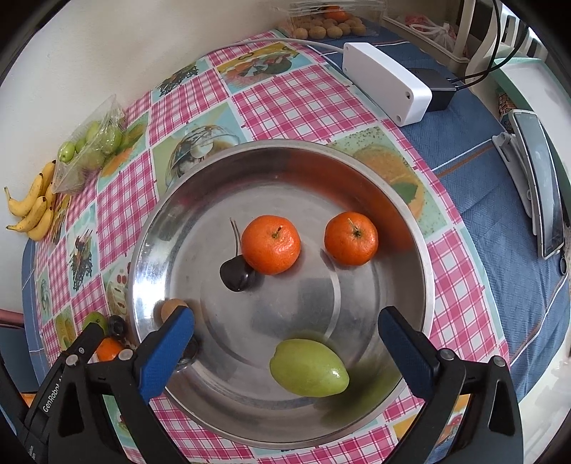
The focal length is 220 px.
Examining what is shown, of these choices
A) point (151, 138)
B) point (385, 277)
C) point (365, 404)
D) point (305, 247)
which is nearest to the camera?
point (365, 404)

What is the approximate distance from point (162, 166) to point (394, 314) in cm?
26.8

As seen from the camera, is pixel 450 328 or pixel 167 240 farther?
pixel 167 240

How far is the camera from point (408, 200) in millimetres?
160

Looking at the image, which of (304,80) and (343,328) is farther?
(304,80)

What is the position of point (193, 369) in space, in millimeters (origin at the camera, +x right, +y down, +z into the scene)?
(-81, 111, 160)

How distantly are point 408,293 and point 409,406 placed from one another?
103 millimetres

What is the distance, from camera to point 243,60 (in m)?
0.25

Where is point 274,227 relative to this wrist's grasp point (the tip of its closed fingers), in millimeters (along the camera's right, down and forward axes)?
(-7, -48, 11)

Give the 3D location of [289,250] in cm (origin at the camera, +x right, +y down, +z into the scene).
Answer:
(0.3, 0.3, 14.1)

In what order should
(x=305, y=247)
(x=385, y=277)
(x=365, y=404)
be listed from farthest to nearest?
(x=305, y=247), (x=385, y=277), (x=365, y=404)

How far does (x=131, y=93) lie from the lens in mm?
271

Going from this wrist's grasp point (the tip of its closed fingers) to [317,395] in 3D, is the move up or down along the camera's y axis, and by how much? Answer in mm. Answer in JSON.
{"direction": "down", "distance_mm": 61}

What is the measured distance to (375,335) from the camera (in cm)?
14.4

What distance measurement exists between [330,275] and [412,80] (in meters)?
0.20

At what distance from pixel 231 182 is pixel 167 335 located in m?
0.14

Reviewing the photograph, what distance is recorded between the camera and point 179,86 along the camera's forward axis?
0.864 feet

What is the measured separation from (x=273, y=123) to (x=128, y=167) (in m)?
0.21

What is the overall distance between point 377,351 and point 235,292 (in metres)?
0.12

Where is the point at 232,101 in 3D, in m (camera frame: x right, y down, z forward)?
(-0.064, -0.176, 0.220)

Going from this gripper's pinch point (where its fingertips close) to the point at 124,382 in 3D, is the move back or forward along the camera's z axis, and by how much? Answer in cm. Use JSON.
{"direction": "back", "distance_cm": 8.3}

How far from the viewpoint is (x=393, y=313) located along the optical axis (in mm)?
93

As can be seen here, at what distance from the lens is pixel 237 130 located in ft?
0.68

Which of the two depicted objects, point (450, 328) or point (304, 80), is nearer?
point (450, 328)

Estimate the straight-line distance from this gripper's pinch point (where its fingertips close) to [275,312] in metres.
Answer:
0.04

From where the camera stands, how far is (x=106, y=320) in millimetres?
186

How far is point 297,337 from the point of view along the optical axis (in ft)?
0.51
